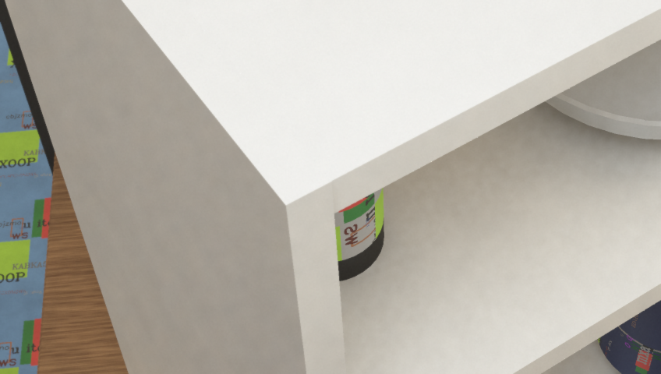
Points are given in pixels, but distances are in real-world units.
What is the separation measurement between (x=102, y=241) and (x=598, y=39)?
1.230ft

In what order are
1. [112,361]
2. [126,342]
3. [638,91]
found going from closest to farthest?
1. [638,91]
2. [126,342]
3. [112,361]

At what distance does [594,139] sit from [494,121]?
0.22 meters

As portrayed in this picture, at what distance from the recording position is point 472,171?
584mm

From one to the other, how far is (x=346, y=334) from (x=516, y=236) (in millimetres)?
89

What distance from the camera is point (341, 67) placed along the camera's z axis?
1.258 feet

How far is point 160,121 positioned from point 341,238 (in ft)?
0.38

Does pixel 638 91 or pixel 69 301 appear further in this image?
pixel 69 301

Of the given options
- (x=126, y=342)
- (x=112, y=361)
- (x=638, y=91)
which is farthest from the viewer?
(x=112, y=361)

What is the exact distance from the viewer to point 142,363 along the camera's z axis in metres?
0.78

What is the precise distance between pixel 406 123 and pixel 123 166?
0.20 m

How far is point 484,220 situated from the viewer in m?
0.57

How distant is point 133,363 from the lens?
2.691 ft

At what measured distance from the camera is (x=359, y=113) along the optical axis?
0.37 meters

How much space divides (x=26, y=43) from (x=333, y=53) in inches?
10.43

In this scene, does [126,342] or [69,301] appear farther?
[69,301]

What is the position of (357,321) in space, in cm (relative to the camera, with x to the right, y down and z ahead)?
(1.1, 5.6, 53.6)

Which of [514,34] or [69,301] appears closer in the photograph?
[514,34]

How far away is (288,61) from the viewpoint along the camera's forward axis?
1.267 feet

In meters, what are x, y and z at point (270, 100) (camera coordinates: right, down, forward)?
(-0.018, -0.026, 0.377)

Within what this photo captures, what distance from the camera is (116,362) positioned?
3.151 feet

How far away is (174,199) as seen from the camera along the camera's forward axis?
0.48 metres

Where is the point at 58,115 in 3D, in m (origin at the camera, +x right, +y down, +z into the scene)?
(-0.132, -0.035, 0.623)
